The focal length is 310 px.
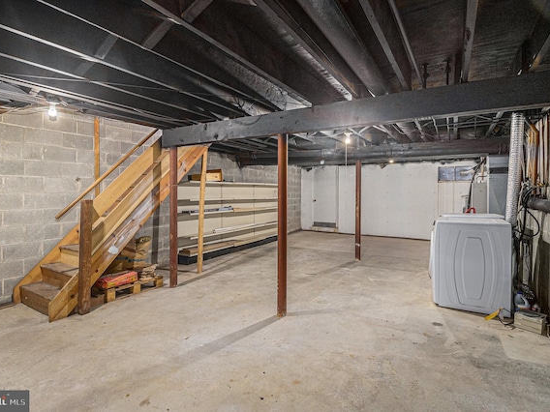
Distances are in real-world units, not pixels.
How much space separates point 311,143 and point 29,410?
17.5 ft

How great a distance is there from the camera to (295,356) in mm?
2347

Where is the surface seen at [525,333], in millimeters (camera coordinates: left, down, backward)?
(-2234, 1138, -2754)

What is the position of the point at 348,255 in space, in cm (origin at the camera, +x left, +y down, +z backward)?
(-144, 98, -603)

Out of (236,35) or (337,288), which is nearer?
(236,35)

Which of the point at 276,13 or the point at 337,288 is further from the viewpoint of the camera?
the point at 337,288

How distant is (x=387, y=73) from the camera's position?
8.98 feet

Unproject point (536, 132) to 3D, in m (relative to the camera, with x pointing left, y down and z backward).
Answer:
(-2.84, -0.80, -3.35)

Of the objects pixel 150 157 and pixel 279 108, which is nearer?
pixel 279 108

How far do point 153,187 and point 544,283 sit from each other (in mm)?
4521

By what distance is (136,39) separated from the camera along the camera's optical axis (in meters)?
1.91

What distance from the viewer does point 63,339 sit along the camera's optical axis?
2.55 meters

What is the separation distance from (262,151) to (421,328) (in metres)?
4.72

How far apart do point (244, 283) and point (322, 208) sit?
18.6ft

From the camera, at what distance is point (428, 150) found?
5.14m

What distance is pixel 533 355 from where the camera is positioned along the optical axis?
2.39 metres

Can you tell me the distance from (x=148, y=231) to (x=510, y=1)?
190 inches

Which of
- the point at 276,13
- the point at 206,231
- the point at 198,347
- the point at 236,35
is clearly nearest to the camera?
the point at 276,13

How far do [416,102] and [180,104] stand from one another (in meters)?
2.28

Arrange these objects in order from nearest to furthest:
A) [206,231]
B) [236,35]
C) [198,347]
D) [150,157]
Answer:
1. [236,35]
2. [198,347]
3. [150,157]
4. [206,231]

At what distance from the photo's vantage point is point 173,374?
209 cm

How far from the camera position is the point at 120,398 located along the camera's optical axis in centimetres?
185

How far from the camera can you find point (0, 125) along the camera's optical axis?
320 centimetres
